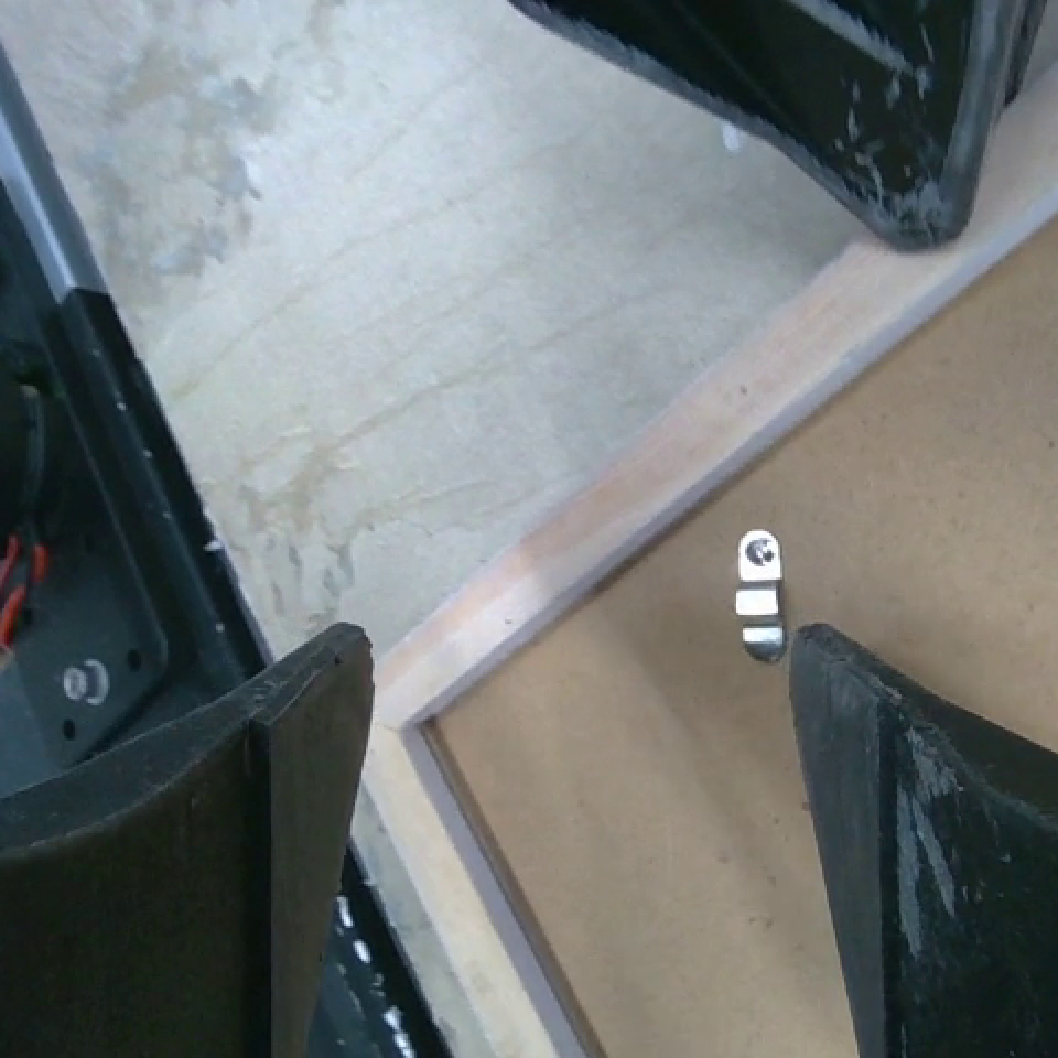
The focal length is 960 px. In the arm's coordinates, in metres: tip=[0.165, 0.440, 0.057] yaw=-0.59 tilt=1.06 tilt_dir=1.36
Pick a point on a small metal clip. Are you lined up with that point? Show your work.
Small metal clip: pixel (757, 560)
Going straight down, the gripper lands at: (687, 633)
Error right in the image: about 0.015 m
Error up in the image: about 0.014 m
Image right, in the arm's axes = (cos(yaw), sin(yaw)) = (cos(-0.59), sin(-0.59)) = (0.831, -0.556)
Image up, in the arm's axes = (-sin(yaw), cos(yaw)) = (0.556, 0.831)
Move = error right * image right + error up * image up = 0.015 * (0.831, -0.556) + 0.014 * (0.556, 0.831) = (0.020, 0.003) m
Goal = tip + move = (0.165, 0.440) + (0.020, 0.003) = (0.185, 0.443) m
Distance to move = sqrt(0.020^2 + 0.003^2) = 0.02022 m
Lined up (within 0.02 m)? 0.02022 >= 0.02, so no
